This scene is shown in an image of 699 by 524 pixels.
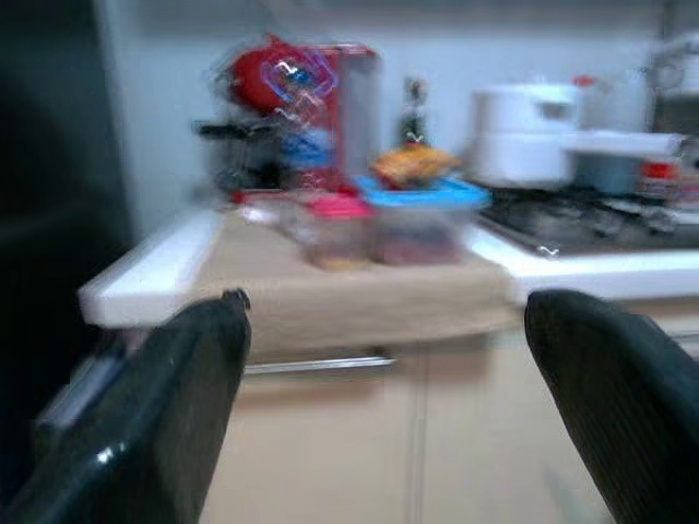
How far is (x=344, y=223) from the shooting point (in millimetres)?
465

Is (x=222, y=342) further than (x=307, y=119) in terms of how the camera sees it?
No

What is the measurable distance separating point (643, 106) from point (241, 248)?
85.3 centimetres

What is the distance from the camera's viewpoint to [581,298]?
86mm

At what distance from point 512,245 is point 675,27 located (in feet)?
2.262

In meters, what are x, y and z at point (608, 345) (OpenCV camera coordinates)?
(0.042, 0.014, 0.073)

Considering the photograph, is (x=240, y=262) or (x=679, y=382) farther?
(x=240, y=262)

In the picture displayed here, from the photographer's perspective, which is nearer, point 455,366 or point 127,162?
point 455,366

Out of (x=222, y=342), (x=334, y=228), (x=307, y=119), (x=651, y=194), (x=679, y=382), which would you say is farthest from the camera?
(x=651, y=194)

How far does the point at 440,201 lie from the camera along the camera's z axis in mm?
451

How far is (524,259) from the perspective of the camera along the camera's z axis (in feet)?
1.712

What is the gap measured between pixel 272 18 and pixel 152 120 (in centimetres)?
31.2

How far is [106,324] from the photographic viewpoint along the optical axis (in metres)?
0.446

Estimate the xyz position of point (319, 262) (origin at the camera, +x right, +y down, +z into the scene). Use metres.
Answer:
(-0.037, 0.001, 0.487)

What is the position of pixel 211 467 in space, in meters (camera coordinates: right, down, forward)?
(-0.026, 0.038, 0.082)

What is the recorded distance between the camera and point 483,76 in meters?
0.892

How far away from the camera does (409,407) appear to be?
1.714 ft

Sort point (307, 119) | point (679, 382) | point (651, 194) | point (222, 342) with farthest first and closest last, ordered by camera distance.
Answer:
point (651, 194) → point (307, 119) → point (222, 342) → point (679, 382)

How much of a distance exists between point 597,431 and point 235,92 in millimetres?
826

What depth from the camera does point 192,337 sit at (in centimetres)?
7.3

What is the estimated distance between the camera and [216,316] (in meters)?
0.083

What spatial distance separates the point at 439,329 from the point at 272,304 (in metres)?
0.173

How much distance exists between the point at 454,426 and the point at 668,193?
640 mm
